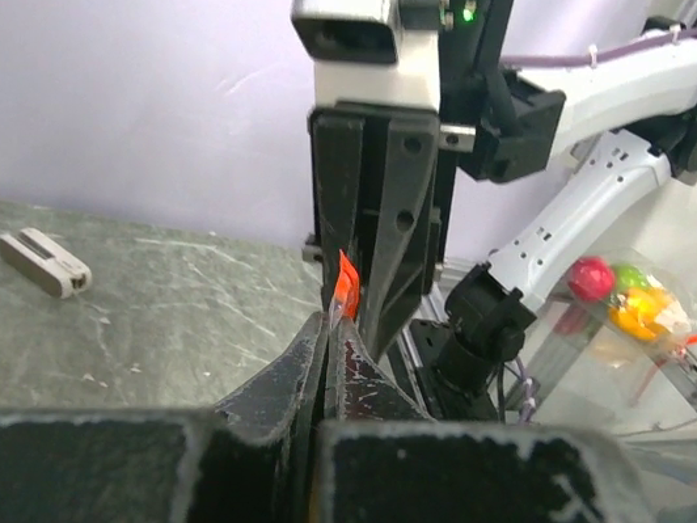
the spot at pixel (115, 105) camera depth (cm) = 64.0
the spot at pixel (233, 283) depth estimate (cm) = 64.4
the spot at pixel (342, 174) camera range (cm) = 23.3
camera range to the spot at pixel (381, 220) (cm) = 23.1
d(the spot at pixel (115, 105), the spot at pixel (286, 387)) (cm) = 65.6
depth to the spot at pixel (244, 223) (cm) = 76.8
3D dist the spot at pixel (244, 223) to the spot at pixel (342, 174) (cm) = 55.7
